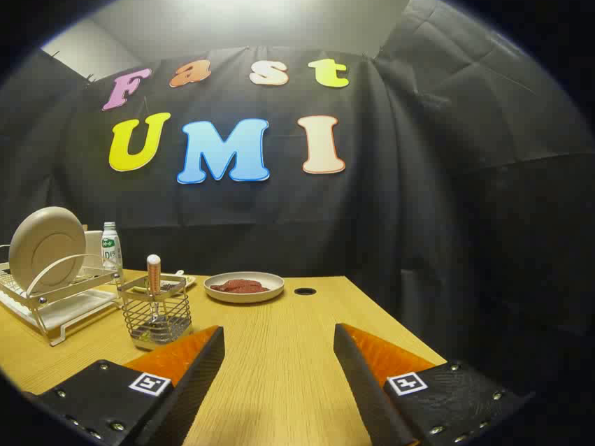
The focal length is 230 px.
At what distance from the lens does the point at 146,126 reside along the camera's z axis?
0.76 meters

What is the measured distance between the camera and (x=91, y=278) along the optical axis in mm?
271

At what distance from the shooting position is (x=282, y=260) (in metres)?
0.80

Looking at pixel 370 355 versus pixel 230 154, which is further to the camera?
pixel 230 154

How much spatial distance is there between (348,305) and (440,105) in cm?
82.9

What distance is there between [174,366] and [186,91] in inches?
45.18

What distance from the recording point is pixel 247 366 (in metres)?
0.19

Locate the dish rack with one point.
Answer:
(41, 296)

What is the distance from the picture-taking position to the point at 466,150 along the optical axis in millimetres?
564

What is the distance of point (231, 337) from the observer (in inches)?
10.64

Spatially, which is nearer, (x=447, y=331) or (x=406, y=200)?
(x=447, y=331)

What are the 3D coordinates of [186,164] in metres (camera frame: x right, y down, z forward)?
(-0.417, -0.262, 0.774)

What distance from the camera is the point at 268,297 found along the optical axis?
46.0cm

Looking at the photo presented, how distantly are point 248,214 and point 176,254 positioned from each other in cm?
31.6

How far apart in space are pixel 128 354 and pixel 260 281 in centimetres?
42.7

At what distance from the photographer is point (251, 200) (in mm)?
800

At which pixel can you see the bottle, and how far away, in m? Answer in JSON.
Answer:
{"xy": [111, 247], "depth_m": 0.471}

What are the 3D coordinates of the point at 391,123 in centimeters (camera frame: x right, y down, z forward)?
(40.1, -48.9, 82.9)

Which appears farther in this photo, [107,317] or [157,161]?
[157,161]
